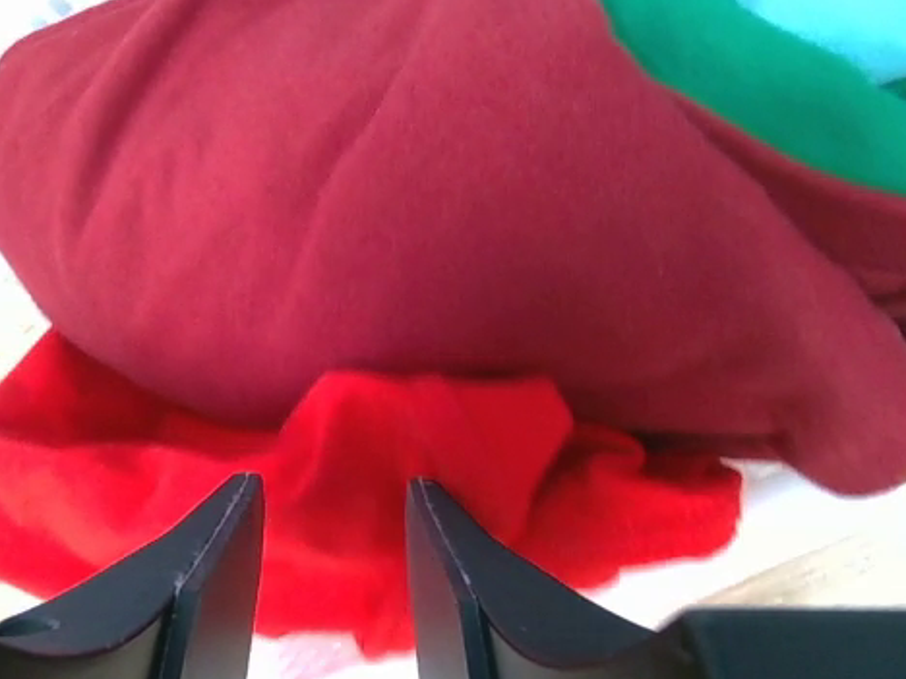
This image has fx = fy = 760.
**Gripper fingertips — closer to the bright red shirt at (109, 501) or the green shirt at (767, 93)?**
bright red shirt

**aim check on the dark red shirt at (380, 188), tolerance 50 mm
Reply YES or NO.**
YES

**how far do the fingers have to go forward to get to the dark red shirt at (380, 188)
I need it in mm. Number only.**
46

